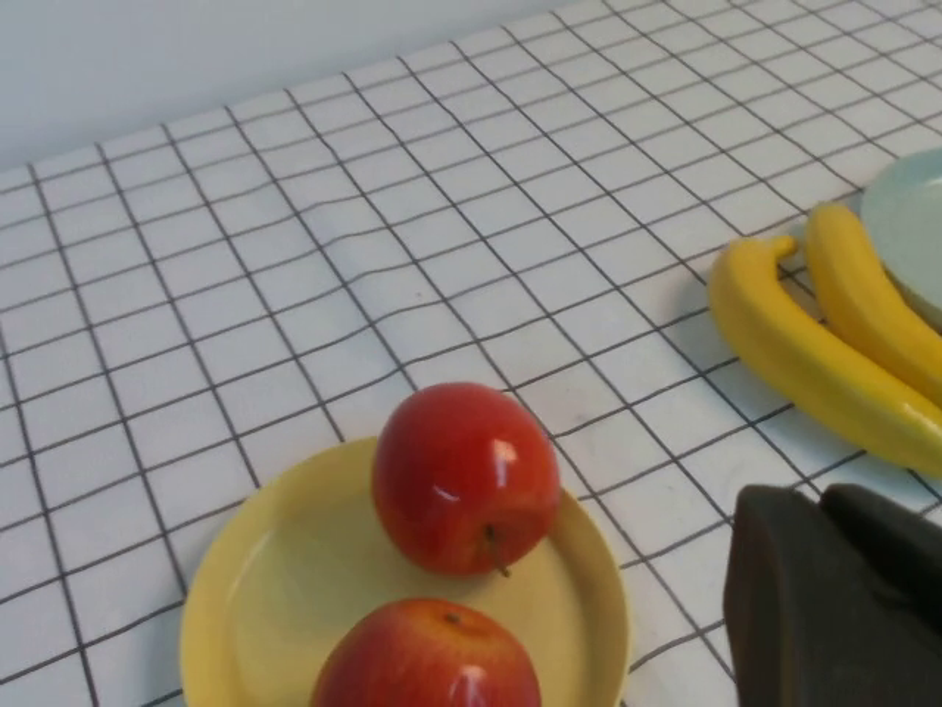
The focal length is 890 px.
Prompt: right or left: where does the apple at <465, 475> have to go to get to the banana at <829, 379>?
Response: Right

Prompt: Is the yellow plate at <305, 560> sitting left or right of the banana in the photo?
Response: Left

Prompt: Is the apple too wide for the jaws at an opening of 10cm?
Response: No

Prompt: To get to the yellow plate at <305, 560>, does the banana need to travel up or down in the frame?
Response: Down

